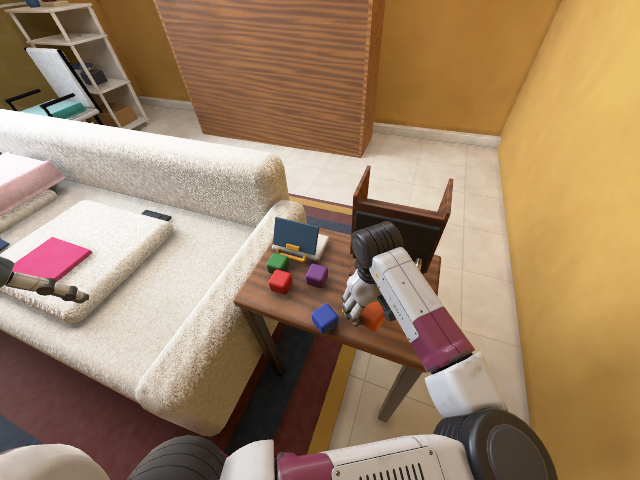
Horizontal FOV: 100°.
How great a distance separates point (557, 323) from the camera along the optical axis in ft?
3.964

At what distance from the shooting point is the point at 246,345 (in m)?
1.089

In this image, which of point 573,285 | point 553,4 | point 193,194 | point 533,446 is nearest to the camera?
point 533,446

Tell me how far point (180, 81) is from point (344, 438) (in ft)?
15.195

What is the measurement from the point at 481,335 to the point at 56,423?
7.212 feet

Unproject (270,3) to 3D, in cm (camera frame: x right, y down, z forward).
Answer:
(-40.2, -192.2, 218.3)

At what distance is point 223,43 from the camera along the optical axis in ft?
8.341

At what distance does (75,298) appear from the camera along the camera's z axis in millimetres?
475

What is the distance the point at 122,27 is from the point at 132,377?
183.71 inches

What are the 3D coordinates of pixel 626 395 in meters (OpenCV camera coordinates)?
(0.928, 0.471, 0.814)

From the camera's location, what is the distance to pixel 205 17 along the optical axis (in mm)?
2438

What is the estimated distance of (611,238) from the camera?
102.1 cm

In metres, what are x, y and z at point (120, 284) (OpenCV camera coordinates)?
(-0.945, 0.211, 1.273)

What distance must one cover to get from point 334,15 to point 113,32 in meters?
3.533

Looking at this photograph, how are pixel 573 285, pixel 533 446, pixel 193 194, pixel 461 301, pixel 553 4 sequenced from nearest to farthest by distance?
pixel 533 446, pixel 573 285, pixel 193 194, pixel 461 301, pixel 553 4

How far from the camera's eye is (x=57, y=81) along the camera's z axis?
271.5 centimetres

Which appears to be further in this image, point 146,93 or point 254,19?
point 146,93

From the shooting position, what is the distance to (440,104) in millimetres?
2883

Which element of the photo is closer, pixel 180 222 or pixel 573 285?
pixel 573 285

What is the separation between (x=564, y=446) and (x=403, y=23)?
10.490 ft

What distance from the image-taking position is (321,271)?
0.840m

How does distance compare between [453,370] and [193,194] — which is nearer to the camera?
[453,370]

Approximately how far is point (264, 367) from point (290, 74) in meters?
2.483
